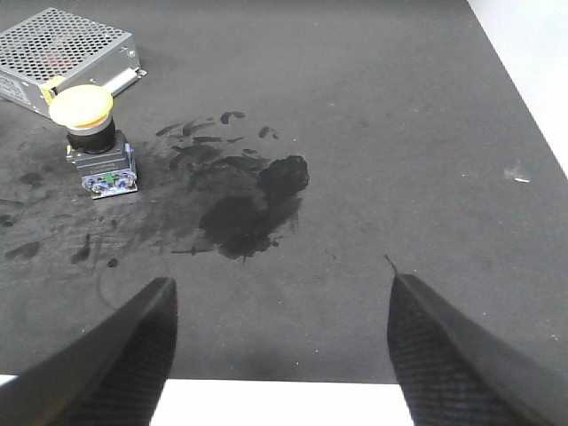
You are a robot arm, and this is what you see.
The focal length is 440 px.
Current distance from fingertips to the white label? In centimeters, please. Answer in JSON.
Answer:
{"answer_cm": 38.0}
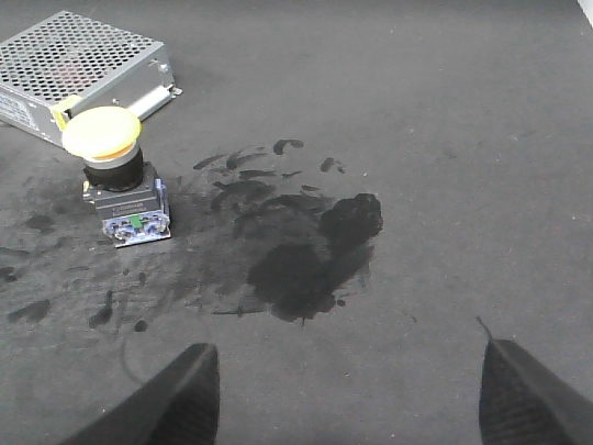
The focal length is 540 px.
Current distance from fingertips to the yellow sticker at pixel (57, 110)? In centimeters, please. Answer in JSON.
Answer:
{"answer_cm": 32.4}
